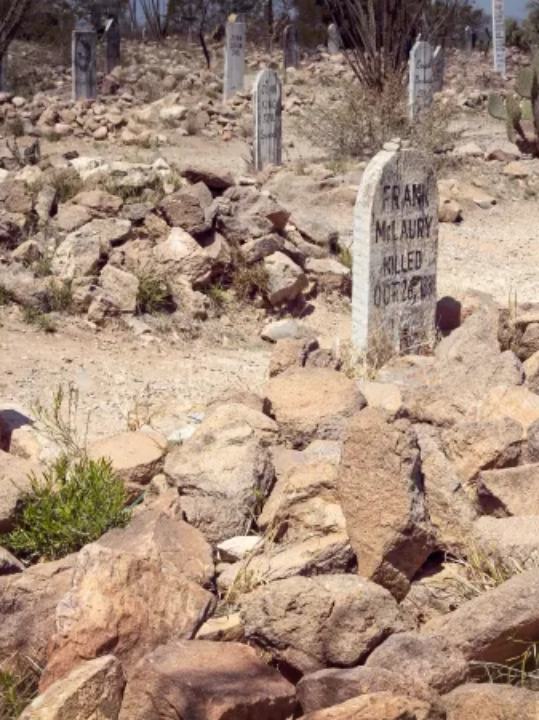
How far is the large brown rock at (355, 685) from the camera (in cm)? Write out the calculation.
Endpoints: (296, 694), (430, 688)
Actual size ≈ 34.3 cm
Size in pixels = √((430 − 296)² + (694 − 688)²) = 134 px
Focal length ≈ 1220 px
Distance = focal length × actual size ÷ size in pixels = 1220 × 34.3 ÷ 134 = 312.3 cm
